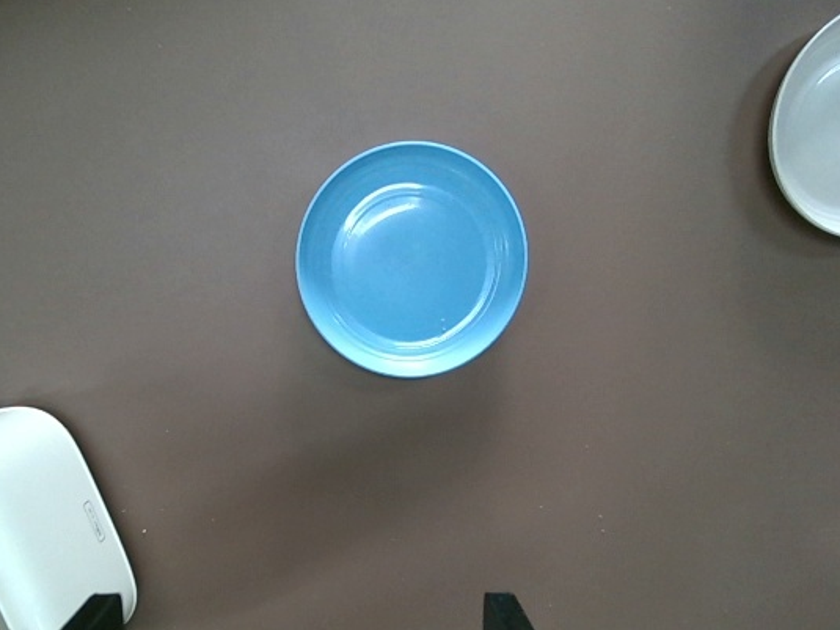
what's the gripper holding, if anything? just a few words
nothing at all
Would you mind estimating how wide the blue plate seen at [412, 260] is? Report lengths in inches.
7.8
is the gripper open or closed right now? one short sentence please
the gripper is open.
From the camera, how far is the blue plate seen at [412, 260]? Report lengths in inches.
21.1
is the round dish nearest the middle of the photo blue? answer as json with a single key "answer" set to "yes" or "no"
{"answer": "yes"}
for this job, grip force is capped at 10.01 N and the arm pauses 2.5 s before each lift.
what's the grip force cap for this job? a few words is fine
10.01 N
